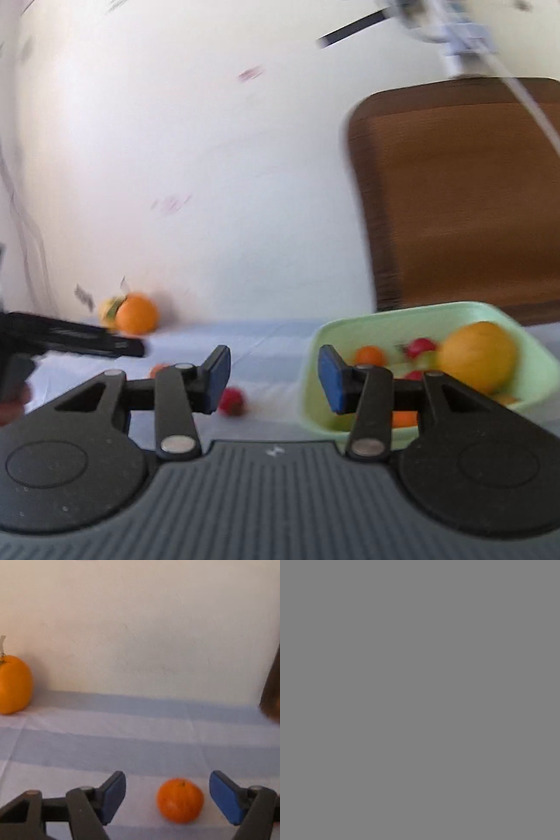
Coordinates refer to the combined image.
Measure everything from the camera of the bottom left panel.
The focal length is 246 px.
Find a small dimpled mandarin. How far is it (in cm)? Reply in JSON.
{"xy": [180, 800], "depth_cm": 18.1}
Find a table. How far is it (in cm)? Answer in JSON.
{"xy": [86, 743], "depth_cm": 26.4}
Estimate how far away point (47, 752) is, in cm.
23.8
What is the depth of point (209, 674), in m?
0.399
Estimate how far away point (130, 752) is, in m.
0.266
